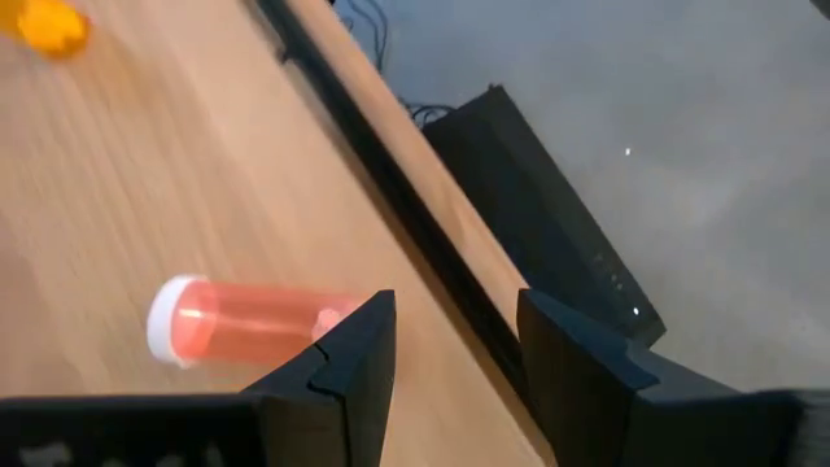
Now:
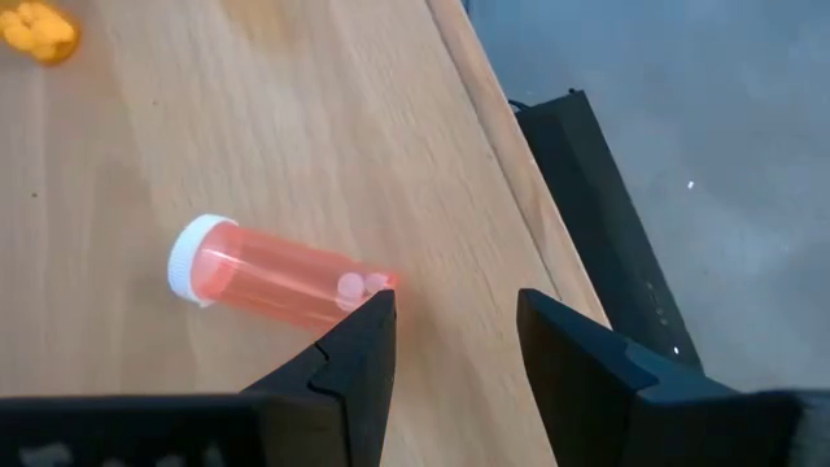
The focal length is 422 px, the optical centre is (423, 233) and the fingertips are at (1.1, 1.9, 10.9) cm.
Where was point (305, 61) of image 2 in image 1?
[163, 119]
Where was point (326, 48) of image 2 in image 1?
[181, 104]
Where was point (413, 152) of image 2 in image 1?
[295, 186]
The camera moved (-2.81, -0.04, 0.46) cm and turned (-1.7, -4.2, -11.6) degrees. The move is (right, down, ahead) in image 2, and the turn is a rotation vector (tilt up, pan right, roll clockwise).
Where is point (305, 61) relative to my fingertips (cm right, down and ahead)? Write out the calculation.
Same point in image 1: (163, 119)
Lens distortion: small
Without the rotation = (163, 119) rotated by (1.7, 4.2, 11.6) degrees = (230, 65)
Disparity in x = 230 - 305 = -75 px
Pixels from centre = 230 - 423 = -193 px
Depth = (focal length * move right - pixels from centre * move ahead) / disparity = (422 * (-2.81) - (-193) * 0.46) / (-75) = (-1185.82 - (-88.78)) / (-75) = -1097.04 / (-75) = 14.6 cm
Right of the camera = (x - centre x) * depth / focal length = (305 - 423) * 14.6 / 422 = -4.1 cm
Down from the camera = (y - centre y) * depth / focal length = (61 - 233) * 14.6 / 422 = -6.0 cm
Offset = (right, down, depth) - fingertips = (-4.1, -6.0, 14.6) - (1.1, 1.9, 10.9) = (-5.2, -7.9, 3.7) cm
Is that point where the fingertips would close? no
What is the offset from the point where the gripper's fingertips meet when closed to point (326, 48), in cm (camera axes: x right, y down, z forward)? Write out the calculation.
Same point in image 1: (181, 104)
Lens distortion: small
Without the rotation = (181, 104) rotated by (1.7, 4.2, 11.6) degrees = (249, 53)
Disparity in x = 249 - 326 = -77 px
Pixels from centre = 249 - 423 = -174 px
Depth = (focal length * move right - pixels from centre * move ahead) / disparity = (422 * (-2.81) - (-174) * 0.46) / (-77) = (-1185.82 - (-80.04)) / (-77) = -1105.78 / (-77) = 14.4 cm
Right of the camera = (x - centre x) * depth / focal length = (326 - 423) * 14.4 / 422 = -3.3 cm
Down from the camera = (y - centre y) * depth / focal length = (48 - 233) * 14.4 / 422 = -6.3 cm
Offset = (right, down, depth) - fingertips = (-3.3, -6.3, 14.4) - (1.1, 1.9, 10.9) = (-4.4, -8.2, 3.5) cm
Is that point where the fingertips would close? no
